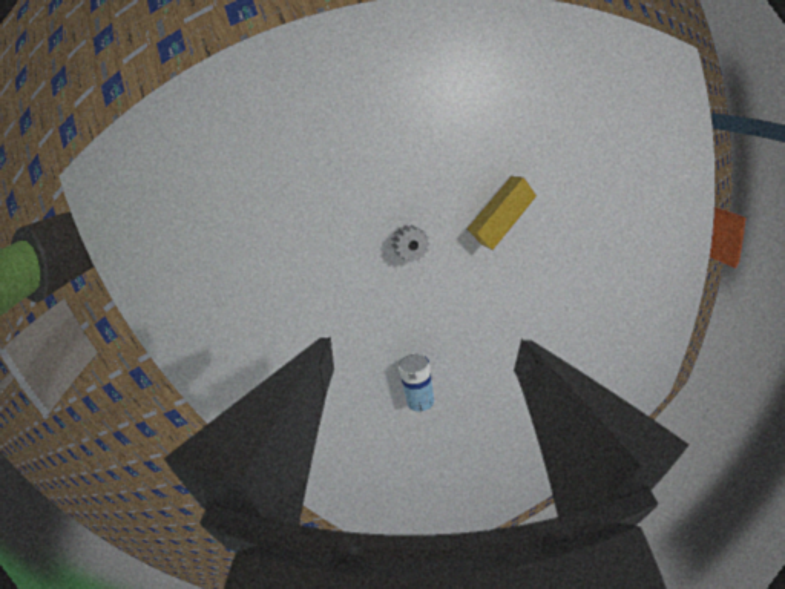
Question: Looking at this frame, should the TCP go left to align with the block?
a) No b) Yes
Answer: a

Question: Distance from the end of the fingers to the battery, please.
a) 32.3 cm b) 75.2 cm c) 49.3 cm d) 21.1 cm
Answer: d

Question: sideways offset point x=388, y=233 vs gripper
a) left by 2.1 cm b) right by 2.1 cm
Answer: a

